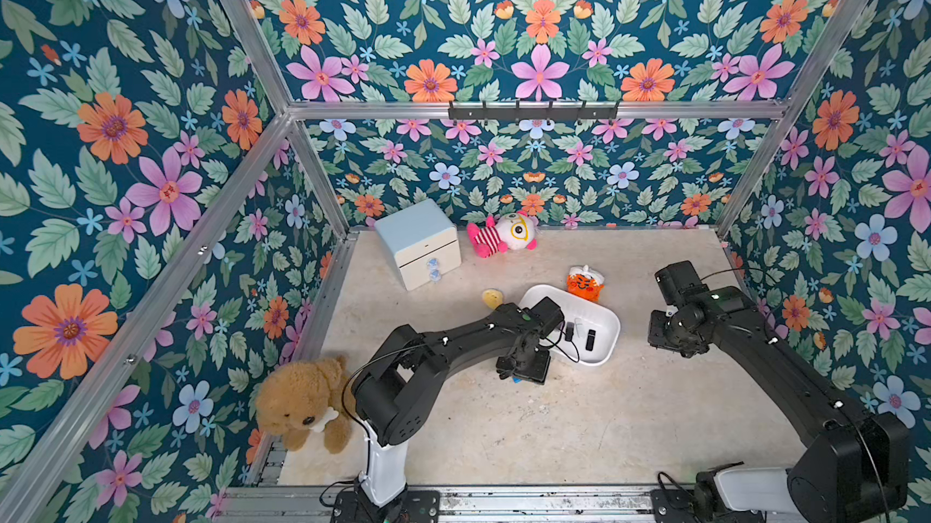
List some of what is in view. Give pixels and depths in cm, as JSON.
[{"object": "white pink fish plush", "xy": [501, 233], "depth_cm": 112.6}, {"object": "orange tiger plush pouch", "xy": [586, 282], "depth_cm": 103.4}, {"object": "brown teddy bear", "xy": [296, 399], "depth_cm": 70.0}, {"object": "black hook rail", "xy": [485, 112], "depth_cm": 93.8}]
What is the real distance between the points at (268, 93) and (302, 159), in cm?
18.0
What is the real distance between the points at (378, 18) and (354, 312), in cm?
68.3
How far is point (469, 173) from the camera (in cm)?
111.6
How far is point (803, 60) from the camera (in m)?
0.880
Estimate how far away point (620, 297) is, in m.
1.081
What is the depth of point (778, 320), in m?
1.023
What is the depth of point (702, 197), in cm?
118.2
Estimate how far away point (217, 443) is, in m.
0.769
